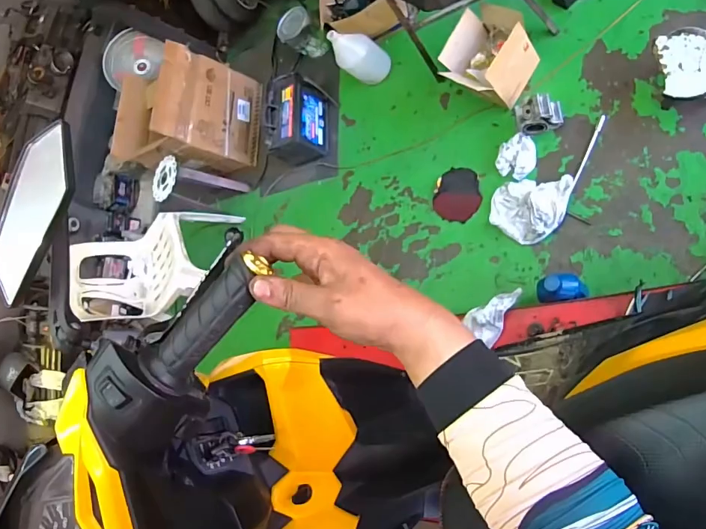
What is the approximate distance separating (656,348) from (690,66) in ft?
2.99

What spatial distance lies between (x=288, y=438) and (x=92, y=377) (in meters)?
0.33

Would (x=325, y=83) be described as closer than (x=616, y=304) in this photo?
No

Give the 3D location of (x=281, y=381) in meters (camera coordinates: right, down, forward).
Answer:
(-0.092, 0.152, 0.580)

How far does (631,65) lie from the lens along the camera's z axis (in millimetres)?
1060

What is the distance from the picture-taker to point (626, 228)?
106.1 cm

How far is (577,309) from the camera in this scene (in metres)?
1.00

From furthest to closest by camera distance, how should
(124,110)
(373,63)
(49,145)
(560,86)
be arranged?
(124,110)
(373,63)
(560,86)
(49,145)

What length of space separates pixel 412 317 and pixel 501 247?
1042 millimetres

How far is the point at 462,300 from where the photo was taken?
1378mm

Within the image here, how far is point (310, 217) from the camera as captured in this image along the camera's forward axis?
1759 mm

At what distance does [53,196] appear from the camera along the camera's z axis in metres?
0.28

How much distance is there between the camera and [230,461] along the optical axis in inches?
20.44

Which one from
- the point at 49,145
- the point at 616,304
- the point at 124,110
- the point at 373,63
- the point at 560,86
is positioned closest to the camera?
the point at 49,145

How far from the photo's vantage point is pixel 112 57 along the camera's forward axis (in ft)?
6.88

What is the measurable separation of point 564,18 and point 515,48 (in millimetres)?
274

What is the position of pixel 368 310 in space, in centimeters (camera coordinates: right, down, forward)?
(1.0, 3.2, 31.8)

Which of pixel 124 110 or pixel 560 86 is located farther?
pixel 124 110

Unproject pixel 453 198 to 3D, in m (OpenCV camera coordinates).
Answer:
(0.315, -0.205, 1.410)

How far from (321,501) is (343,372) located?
203 millimetres

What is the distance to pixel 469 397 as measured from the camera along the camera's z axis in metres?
0.33

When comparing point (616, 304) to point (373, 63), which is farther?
point (373, 63)

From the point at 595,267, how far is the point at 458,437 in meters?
0.99
